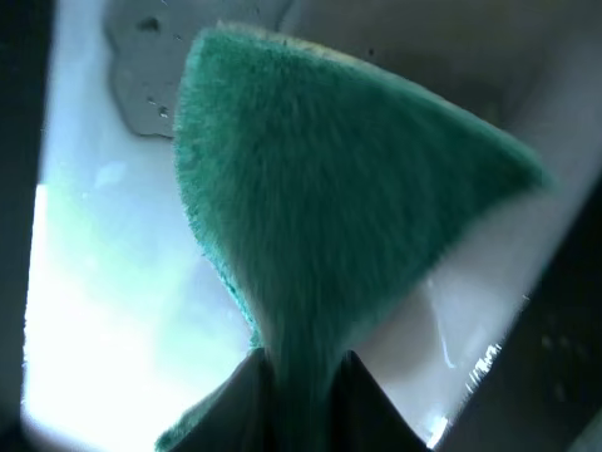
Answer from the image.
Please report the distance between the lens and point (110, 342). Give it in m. 0.172 meters.
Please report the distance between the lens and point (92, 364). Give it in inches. 7.0 inches.
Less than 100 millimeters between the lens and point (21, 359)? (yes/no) No.
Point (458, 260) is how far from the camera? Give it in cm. 12.7 centimeters.
